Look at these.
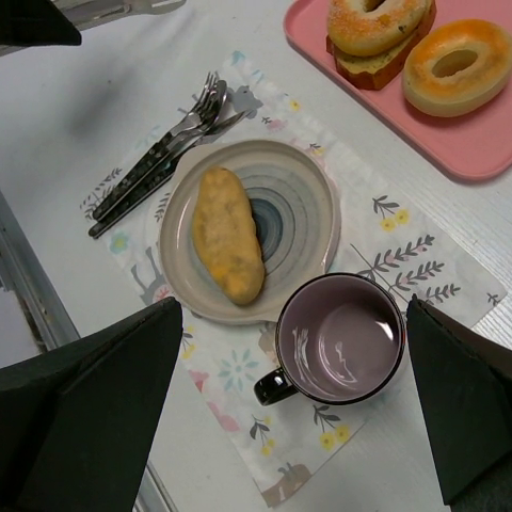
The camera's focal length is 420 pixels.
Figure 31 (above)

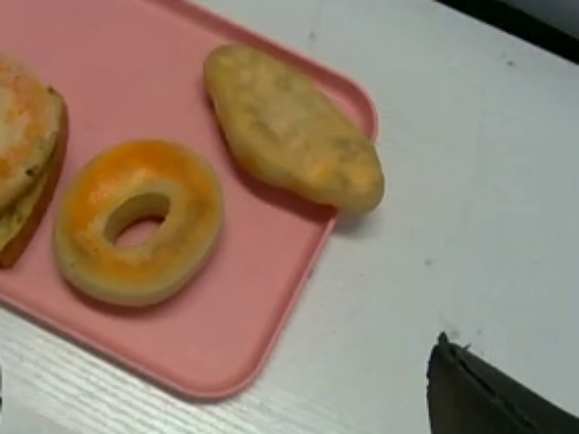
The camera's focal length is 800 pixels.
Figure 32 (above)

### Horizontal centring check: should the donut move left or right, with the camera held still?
right

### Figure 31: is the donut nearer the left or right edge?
right

